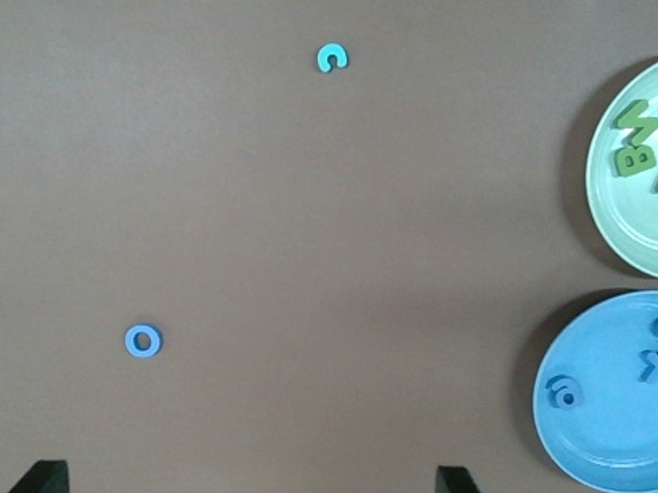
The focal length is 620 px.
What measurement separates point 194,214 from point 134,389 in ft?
0.595

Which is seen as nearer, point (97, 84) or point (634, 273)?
point (97, 84)

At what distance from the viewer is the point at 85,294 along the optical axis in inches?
22.49

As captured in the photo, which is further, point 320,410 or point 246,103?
point 320,410

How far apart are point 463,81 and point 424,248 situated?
0.150 m

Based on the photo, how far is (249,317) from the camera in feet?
1.902

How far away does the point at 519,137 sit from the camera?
56.1 cm

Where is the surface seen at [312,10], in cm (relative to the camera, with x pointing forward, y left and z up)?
(53.8, 1.5, 20.2)

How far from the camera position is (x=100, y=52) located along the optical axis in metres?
0.537

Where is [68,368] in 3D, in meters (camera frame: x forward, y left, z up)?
(0.582, 0.252, -0.118)

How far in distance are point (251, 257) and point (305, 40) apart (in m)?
0.197

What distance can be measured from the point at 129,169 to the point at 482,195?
1.046ft

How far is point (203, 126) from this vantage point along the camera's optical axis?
55.0 cm

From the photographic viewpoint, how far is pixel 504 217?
1.877 feet

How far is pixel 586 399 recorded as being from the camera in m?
0.596

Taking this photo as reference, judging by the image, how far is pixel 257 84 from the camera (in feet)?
1.792

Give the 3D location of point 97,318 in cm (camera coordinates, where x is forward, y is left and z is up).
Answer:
(57.5, 22.0, -6.8)

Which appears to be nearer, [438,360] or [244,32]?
[244,32]

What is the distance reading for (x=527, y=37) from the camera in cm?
54.7

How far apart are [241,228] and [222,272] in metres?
0.044

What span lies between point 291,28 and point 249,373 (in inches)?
12.45
